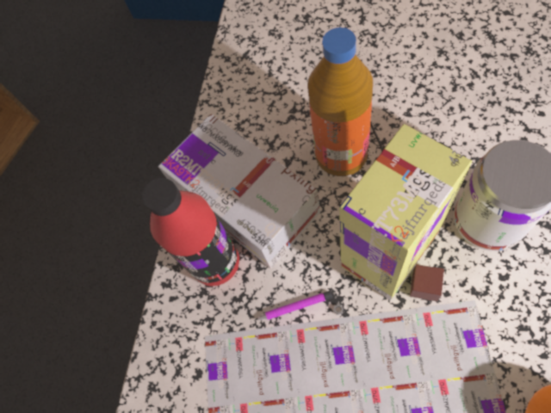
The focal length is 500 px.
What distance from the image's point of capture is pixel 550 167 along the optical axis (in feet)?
1.507

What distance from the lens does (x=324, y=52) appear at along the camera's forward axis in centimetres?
44.9

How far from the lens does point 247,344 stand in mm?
548

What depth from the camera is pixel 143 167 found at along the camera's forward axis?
1.780 m

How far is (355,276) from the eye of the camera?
56.3cm

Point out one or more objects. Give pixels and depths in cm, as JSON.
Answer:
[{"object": "jar", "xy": [504, 195], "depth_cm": 45.4}]

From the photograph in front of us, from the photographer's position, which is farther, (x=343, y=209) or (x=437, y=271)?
(x=437, y=271)

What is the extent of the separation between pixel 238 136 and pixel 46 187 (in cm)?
145.2

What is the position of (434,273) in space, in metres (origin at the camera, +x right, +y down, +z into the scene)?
(0.166, 0.070, 0.524)

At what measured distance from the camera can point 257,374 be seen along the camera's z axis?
0.534 metres

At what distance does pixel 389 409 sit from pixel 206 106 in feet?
1.439

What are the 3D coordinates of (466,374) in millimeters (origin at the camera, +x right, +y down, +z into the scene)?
(194, 171, 508)

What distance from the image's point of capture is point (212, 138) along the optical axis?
0.583m

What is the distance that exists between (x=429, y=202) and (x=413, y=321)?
185 millimetres

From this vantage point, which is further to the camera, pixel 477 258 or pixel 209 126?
pixel 209 126

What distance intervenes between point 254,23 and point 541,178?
457 millimetres

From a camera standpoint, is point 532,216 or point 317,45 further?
point 317,45

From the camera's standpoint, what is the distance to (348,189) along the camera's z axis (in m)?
0.606
